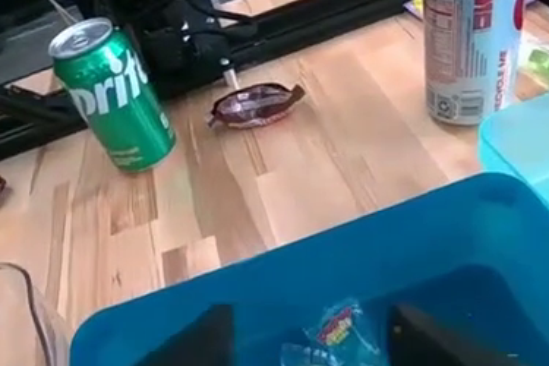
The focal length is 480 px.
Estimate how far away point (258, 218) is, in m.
0.371
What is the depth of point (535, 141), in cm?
30.2
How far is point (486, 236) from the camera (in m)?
0.279
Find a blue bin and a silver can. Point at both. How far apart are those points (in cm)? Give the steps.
Blue bin: at (466, 254), depth ≈ 29.1 cm
Silver can: at (473, 5), depth ≈ 29.8 cm
Gap across the image ≈ 15.7 cm
Depth gap = 29.8 - 29.1 = 0.7 cm
Distance = sqrt(gap across the image^2 + depth gap^2) = sqrt(15.7^2 + 0.7^2) = 15.7 cm
